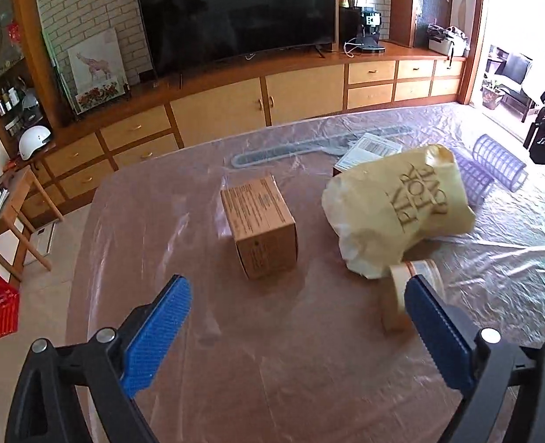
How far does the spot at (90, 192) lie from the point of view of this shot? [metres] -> Approximately 1.507 m.
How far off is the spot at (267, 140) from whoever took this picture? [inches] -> The camera is 14.0 in from the spot at (267, 140).
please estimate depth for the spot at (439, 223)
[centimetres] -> The spot at (439, 223) sits about 19.1 cm away.
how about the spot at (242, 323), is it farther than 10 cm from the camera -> Yes
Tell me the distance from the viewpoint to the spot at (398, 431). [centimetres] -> Close to 12.6 cm.
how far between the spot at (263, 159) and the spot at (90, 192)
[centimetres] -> Looks like 169.4 cm.
